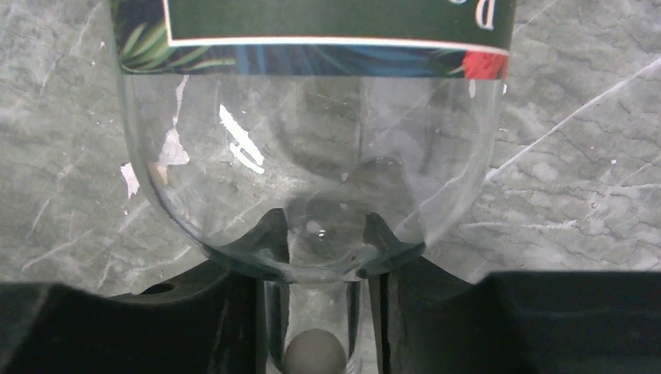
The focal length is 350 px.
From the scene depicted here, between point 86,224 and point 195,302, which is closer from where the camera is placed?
point 195,302

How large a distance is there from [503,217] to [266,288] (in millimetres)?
100

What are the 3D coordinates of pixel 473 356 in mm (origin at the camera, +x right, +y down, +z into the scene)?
(19, 23, 45)

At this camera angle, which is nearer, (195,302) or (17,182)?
(195,302)

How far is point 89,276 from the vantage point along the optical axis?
18.1 centimetres

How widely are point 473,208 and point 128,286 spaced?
17.3 centimetres

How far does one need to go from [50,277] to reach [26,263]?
0.014 m

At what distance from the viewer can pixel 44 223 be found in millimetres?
175

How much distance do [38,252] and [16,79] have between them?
0.087 m

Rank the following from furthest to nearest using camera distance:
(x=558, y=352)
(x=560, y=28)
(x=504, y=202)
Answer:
(x=504, y=202)
(x=560, y=28)
(x=558, y=352)

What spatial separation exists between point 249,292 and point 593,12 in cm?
15.0

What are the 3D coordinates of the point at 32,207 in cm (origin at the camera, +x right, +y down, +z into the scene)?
(-14.8, 1.0, 17.3)

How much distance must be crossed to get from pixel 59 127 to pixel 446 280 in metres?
0.177

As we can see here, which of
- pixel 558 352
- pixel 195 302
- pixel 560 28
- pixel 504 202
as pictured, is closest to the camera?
pixel 558 352

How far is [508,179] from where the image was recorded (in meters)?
0.138

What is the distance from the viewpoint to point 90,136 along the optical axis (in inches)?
6.19

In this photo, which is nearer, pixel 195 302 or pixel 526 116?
pixel 195 302

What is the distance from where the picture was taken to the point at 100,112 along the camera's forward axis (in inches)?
6.03

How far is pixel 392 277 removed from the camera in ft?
0.296

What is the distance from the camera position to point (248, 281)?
10.3cm

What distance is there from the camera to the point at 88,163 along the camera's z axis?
16.1 cm

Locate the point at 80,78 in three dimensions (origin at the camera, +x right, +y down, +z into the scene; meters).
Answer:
(-0.108, -0.047, 0.150)

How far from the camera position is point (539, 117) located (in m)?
0.130
